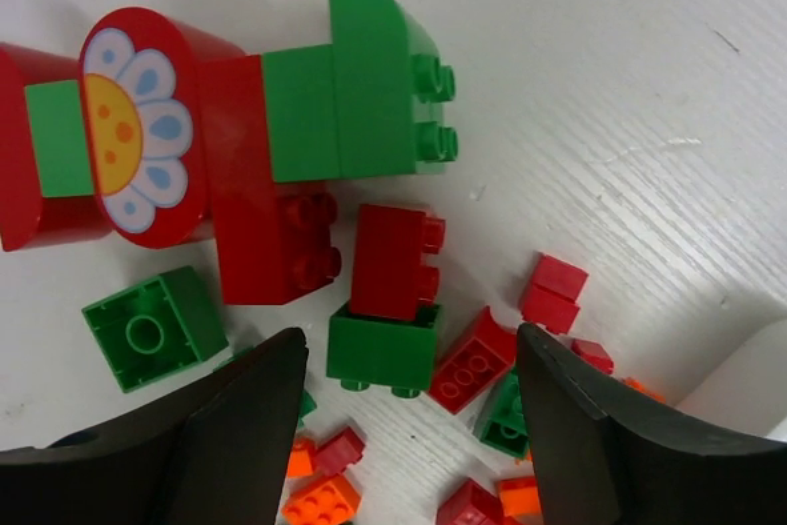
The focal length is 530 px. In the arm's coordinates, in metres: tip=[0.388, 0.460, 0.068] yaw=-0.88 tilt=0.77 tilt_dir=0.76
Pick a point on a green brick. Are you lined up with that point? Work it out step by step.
Green brick: pixel (55, 111)
Going straight down, the gripper lands at: (411, 334)
Offset right in the image ~ -0.099 m
Offset up in the image ~ 0.066 m
Image right, in the arm's axes = (cos(yaw), sin(yaw)) = (cos(-0.88), sin(-0.88)) = (0.637, -0.771)
Image up, in the arm's axes = (-sin(yaw), cos(yaw)) = (0.771, 0.637)
Move = offset right * image right + offset up * image up = -0.099 * (0.637, -0.771) + 0.066 * (0.771, 0.637) = (-0.012, 0.118) m
New position = tip + move = (0.388, 0.460) + (-0.012, 0.118) = (0.376, 0.578) m
Distance to move = sqrt((-0.012)**2 + 0.118**2) = 0.119 m
Lined up (within 0.02 m)? 0.119 >= 0.02, so no
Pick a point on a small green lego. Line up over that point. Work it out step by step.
Small green lego: pixel (394, 85)
Going straight down, the gripper lands at: (411, 334)
Offset right in the image ~ 0.000 m
Offset up in the image ~ 0.065 m
Image right, in the arm's axes = (cos(yaw), sin(yaw)) = (cos(-0.88), sin(-0.88)) = (0.637, -0.771)
Image up, in the arm's axes = (-sin(yaw), cos(yaw)) = (0.771, 0.637)
Move = offset right * image right + offset up * image up = 0.000 * (0.637, -0.771) + 0.065 * (0.771, 0.637) = (0.050, 0.041) m
New position = tip + move = (0.388, 0.460) + (0.050, 0.041) = (0.438, 0.501) m
Distance to move = sqrt(0.050**2 + 0.041**2) = 0.065 m
Lined up already (within 0.02 m)? 0.065 >= 0.02, so no
